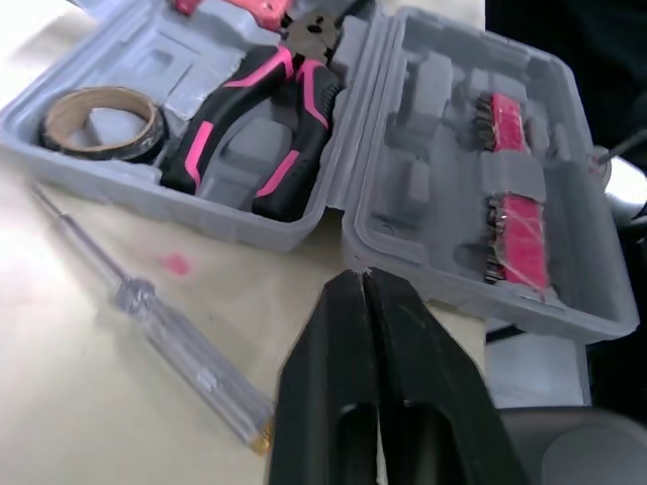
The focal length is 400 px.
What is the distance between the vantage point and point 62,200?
13.8 centimetres

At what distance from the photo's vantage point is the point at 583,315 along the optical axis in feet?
0.473

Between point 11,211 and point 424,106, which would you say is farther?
point 424,106

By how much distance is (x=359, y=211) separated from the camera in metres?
0.146

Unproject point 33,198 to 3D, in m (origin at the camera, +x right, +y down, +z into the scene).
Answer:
(-0.100, -0.016, 0.135)

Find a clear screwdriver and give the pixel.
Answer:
(152, 312)

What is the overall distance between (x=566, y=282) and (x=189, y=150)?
6.51 inches

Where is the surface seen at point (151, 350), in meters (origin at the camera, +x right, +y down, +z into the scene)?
(-0.054, 0.033, 0.121)

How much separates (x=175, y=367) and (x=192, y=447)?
0.023 m

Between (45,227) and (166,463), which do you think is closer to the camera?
(166,463)

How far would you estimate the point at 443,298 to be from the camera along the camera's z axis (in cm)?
15.2

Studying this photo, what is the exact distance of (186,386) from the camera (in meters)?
0.119

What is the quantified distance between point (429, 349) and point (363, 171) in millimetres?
105

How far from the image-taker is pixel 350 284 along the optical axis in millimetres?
82

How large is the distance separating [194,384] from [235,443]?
0.021 metres

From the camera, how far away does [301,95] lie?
0.182 metres

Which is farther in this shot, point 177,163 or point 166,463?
point 177,163

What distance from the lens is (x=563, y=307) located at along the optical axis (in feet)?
0.482
